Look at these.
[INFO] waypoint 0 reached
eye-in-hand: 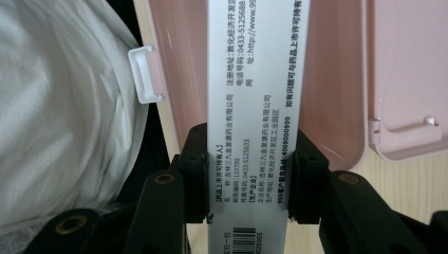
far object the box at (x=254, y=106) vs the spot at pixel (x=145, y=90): the spot at pixel (x=145, y=90)
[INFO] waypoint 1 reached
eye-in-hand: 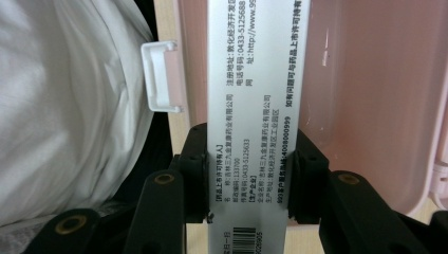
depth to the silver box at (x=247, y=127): 8cm
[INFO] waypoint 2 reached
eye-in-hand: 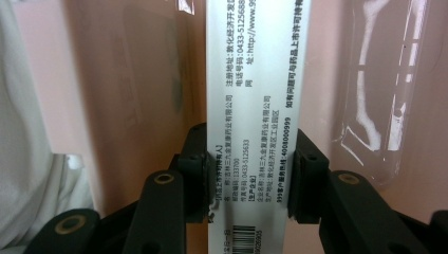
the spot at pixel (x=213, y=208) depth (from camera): 9cm
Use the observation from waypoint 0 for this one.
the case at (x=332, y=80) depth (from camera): 22cm
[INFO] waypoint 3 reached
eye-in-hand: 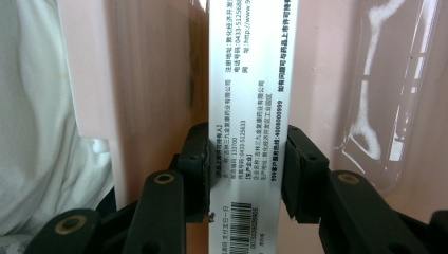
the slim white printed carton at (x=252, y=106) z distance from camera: 8cm
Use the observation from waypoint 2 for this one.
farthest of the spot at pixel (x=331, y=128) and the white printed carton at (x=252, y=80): the spot at pixel (x=331, y=128)
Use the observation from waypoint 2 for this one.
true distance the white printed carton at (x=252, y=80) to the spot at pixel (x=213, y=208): 5cm
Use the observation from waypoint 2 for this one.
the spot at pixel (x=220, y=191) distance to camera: 8cm
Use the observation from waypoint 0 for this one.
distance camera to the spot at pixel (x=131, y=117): 34cm
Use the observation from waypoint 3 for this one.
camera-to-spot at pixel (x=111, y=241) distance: 6cm
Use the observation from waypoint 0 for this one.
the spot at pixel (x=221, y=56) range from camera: 7cm
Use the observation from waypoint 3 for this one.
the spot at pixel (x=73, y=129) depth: 21cm
